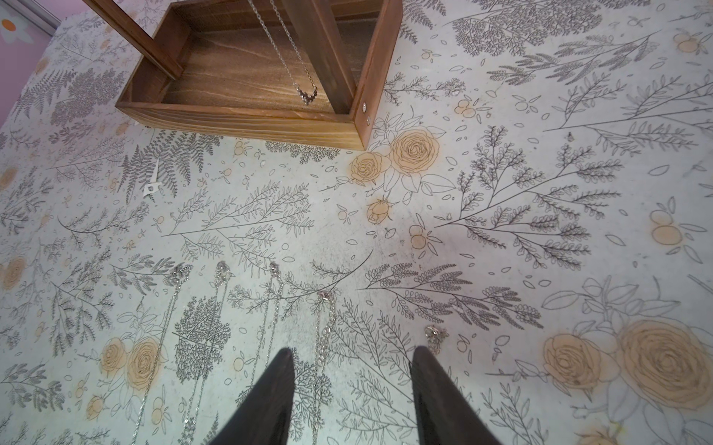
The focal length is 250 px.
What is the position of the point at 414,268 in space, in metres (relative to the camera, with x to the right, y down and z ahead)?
(0.040, 0.029, 0.175)

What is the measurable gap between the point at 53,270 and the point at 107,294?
9.4cm

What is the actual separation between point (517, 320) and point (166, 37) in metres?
0.46

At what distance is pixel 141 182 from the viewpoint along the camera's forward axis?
0.27 m

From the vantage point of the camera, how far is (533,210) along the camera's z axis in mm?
166

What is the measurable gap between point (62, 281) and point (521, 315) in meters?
0.42

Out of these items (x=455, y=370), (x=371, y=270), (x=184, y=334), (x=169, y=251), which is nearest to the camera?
(x=455, y=370)

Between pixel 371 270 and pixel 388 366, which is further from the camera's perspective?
pixel 371 270

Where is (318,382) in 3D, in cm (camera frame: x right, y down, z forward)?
(-2.5, 10.0, 16.9)

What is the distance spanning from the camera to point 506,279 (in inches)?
6.26

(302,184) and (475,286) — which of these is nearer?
(475,286)

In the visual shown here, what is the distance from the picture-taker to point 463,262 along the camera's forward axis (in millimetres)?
168

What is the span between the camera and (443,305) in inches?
6.44

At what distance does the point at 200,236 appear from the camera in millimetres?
231

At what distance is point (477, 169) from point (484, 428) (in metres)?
0.16

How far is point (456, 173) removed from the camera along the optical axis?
7.33 inches

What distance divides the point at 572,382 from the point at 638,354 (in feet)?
0.12

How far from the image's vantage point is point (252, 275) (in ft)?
0.68

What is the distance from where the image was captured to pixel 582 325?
5.63 inches

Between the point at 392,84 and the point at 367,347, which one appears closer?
the point at 367,347

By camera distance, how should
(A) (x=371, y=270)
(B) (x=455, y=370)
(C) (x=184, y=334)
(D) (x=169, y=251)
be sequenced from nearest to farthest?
(B) (x=455, y=370) < (A) (x=371, y=270) < (C) (x=184, y=334) < (D) (x=169, y=251)

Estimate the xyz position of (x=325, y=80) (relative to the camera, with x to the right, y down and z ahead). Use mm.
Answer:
(-21, -91, 174)

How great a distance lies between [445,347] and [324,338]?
7.9 centimetres
